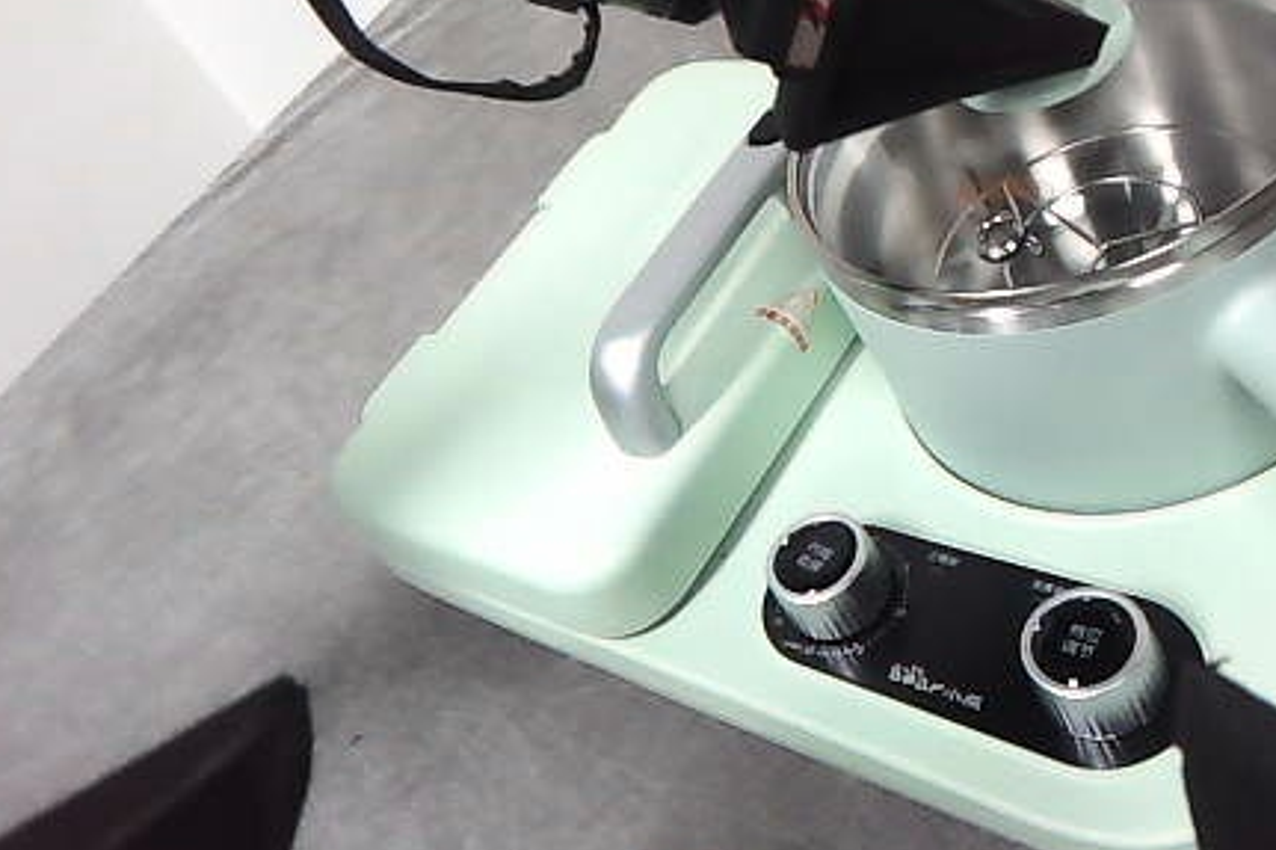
width check, the knob seen at 1090,650 vs 2.2 centimetres: is it wider
Write 1 for yes and 0 for no.
=> 1
